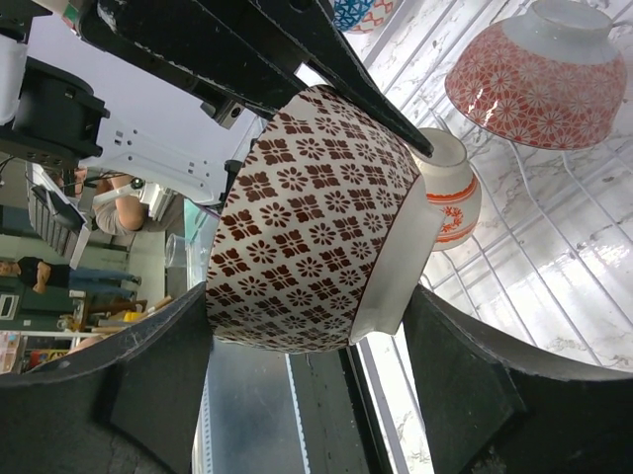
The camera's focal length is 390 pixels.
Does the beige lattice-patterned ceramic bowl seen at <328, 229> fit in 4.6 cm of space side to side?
no
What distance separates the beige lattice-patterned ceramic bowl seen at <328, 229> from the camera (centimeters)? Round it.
12
